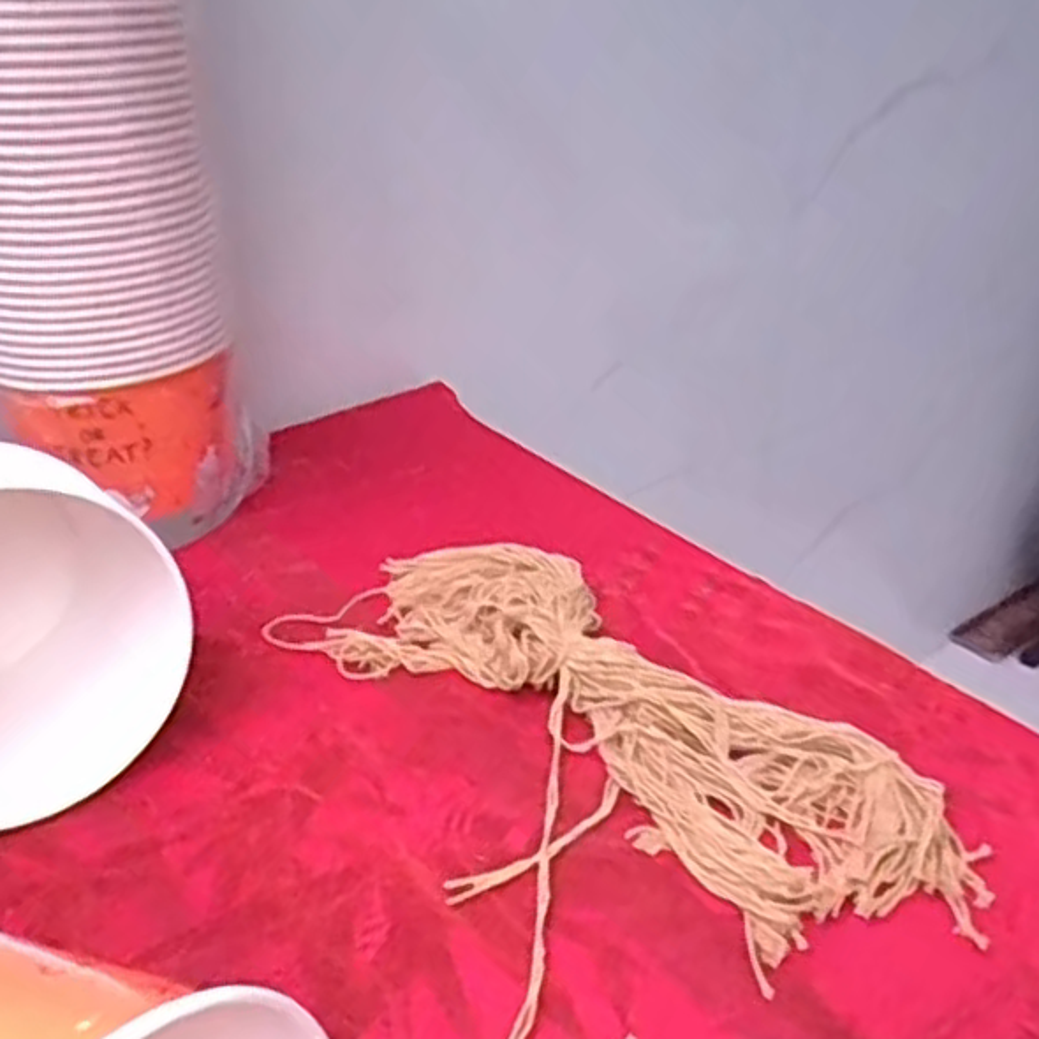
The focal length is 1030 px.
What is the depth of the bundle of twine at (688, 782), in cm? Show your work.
Edges: (422, 554), (981, 947)
Actual span ~ 36.4 cm
Span in the image = sqrt((981 - 422)**2 + (947 - 554)**2) = 683 px
Distance = focal length * actual span / span in the image = 1030 * 36.4 / 683 = 54.9 cm
